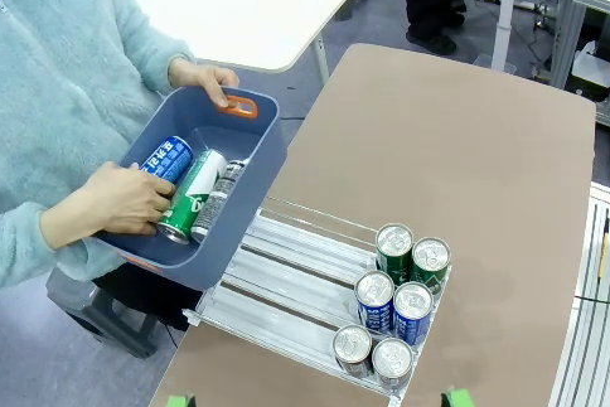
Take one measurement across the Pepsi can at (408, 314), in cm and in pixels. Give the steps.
True span ≈ 4.5 cm
Opposite edges: (395, 314), (430, 314)
Span in the image = 430 - 395 = 35 px
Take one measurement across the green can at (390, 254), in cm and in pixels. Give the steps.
True span ≈ 4.6 cm
Opposite edges: (377, 254), (411, 254)
Span in the image = 411 - 377 = 34 px
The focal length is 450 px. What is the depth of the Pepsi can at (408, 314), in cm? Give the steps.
Distance = focal length * true span / span in the image = 450 * 4.5 / 35 = 57.9 cm
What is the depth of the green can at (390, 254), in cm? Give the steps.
Distance = focal length * true span / span in the image = 450 * 4.6 / 34 = 60.9 cm
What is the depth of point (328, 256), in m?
0.769
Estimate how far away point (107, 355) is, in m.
1.717
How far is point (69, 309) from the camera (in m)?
1.391
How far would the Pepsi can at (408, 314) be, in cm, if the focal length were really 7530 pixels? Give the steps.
Distance = focal length * true span / span in the image = 7530 * 4.5 / 35 = 968.1 cm
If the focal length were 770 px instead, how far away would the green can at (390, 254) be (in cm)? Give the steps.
Distance = focal length * true span / span in the image = 770 * 4.6 / 34 = 104.2 cm
